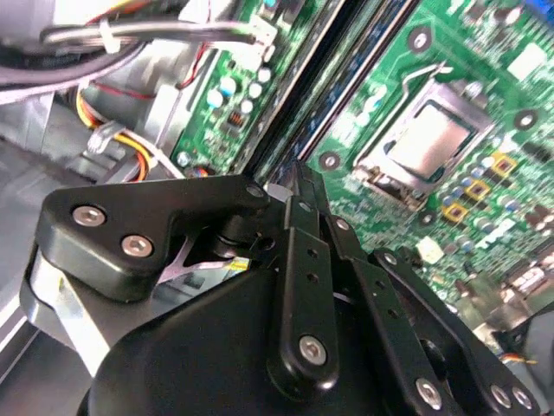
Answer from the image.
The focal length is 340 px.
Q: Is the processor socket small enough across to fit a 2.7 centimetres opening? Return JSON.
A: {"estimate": false}
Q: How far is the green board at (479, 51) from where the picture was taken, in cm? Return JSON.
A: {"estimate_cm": 16.5}
